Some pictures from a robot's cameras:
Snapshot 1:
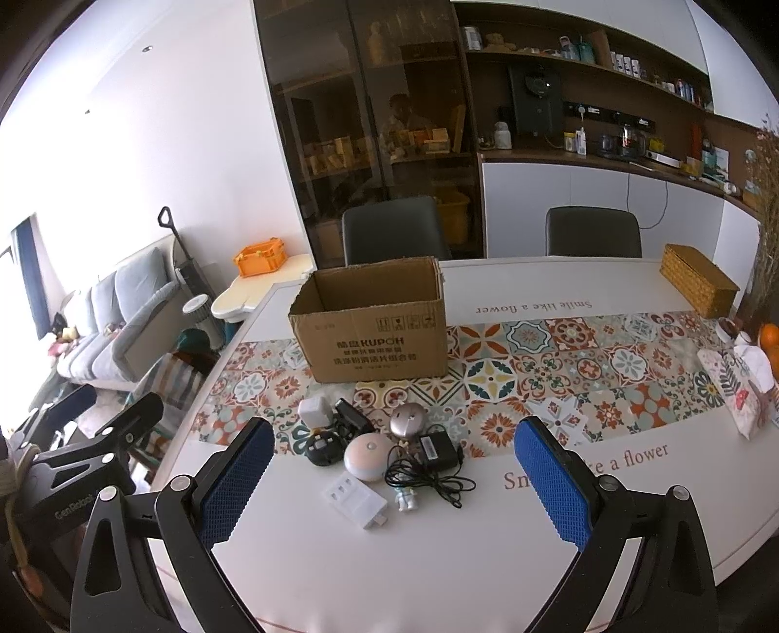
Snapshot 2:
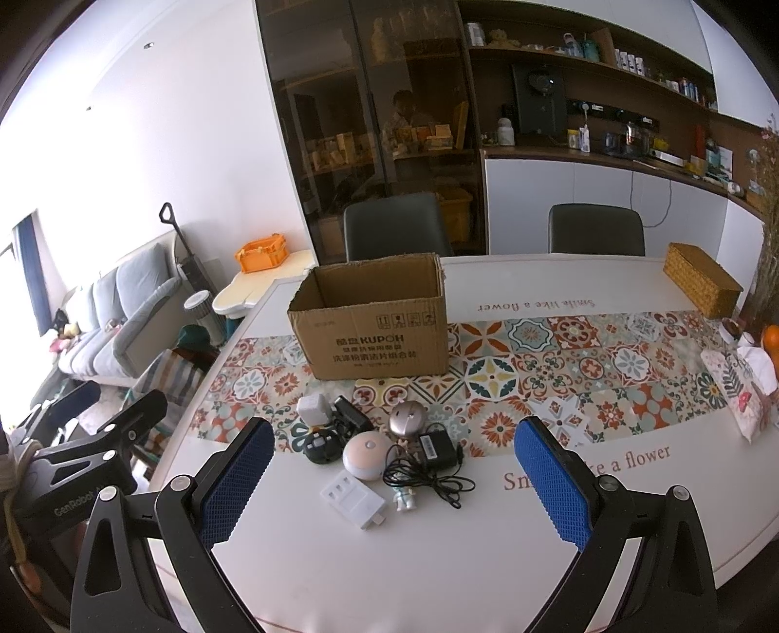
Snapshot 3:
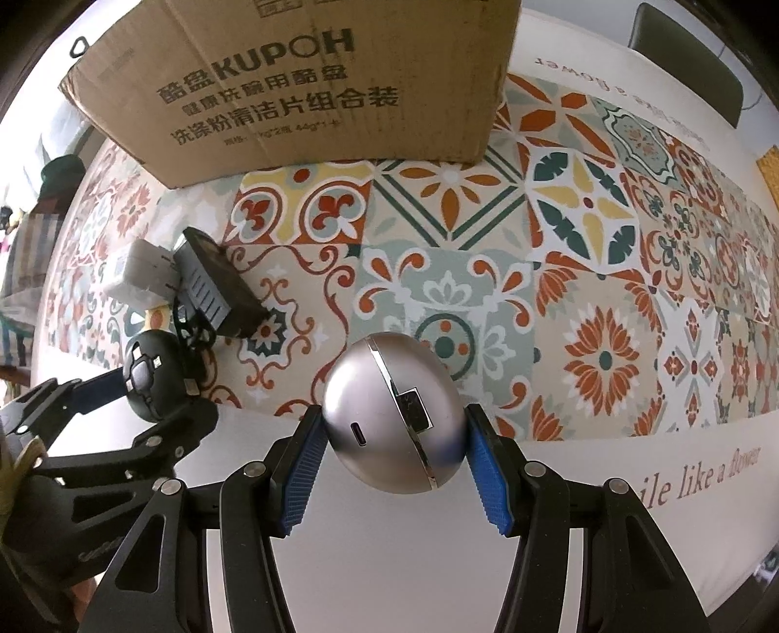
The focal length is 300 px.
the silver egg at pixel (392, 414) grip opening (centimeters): 5.1
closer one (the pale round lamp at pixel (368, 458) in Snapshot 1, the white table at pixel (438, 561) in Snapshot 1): white table
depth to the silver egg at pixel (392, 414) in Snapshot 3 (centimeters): 9.7
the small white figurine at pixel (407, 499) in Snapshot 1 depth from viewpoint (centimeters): 32.3
